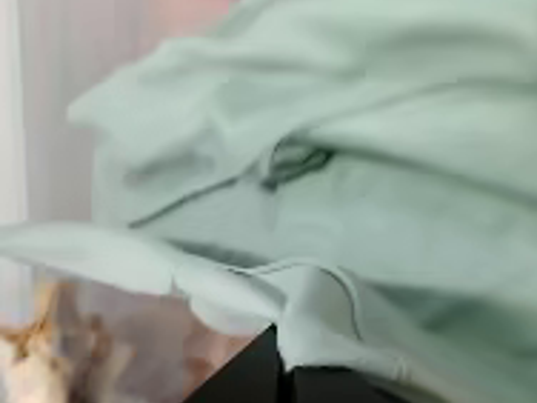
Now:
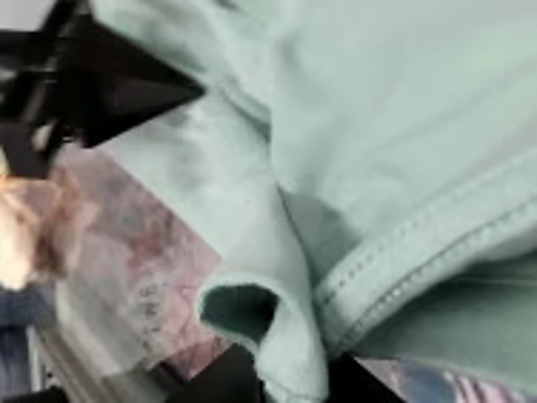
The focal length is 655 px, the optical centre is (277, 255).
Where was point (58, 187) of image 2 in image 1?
[91, 333]
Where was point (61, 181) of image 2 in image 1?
[94, 326]
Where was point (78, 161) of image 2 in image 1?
[111, 301]
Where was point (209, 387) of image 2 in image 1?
on the gripper
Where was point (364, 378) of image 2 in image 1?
on the gripper
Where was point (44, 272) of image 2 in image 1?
out of view
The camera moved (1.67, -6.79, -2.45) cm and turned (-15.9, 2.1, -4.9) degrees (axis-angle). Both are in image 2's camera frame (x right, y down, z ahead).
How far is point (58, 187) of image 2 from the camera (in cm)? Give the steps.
Match in image 1: (91, 333)
Lens distortion: small
With the camera's turn undone = (91, 333) rotated by (15.9, -2.1, 4.9) degrees = (65, 132)
Parallax in y = 132 - 187 = -55 px
Pixels from centre = 132 - 255 = -123 px
Depth = (focal length * move down - pixels from centre * move ahead) / parallax = (655 * (-6.79) - (-123) * (-2.45)) / (-55) = (-4447.45 - 301.35) / (-55) = -4748.8 / (-55) = 86.3 cm
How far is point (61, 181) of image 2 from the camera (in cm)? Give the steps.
Match in image 1: (94, 326)
Lens distortion: small
With the camera's turn undone = (94, 326) rotated by (15.9, -2.1, 4.9) degrees = (68, 125)
Parallax in y = 125 - 181 = -56 px
Pixels from centre = 125 - 255 = -130 px
Depth = (focal length * move down - pixels from centre * move ahead) / parallax = (655 * (-6.79) - (-130) * (-2.45)) / (-56) = (-4447.45 - 318.5) / (-56) = -4765.95 / (-56) = 85.1 cm
